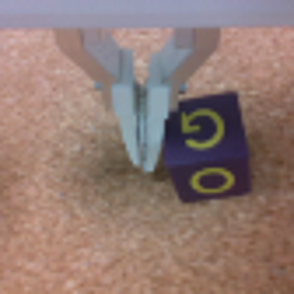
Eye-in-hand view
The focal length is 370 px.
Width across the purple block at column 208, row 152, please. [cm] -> Just about 3.3 centimeters.
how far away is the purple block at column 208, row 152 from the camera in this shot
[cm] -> 14.6 centimeters or so.
